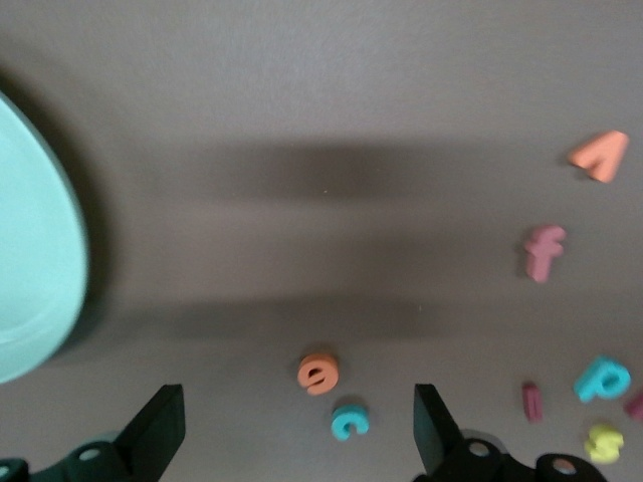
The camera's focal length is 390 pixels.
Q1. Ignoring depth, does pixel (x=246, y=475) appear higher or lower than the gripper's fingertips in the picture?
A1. lower

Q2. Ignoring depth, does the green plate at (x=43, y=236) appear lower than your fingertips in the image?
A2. no

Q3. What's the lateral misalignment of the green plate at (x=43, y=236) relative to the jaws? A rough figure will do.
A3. 6 inches to the left

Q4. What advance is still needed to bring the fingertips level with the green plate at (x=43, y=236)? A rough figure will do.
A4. 2 inches

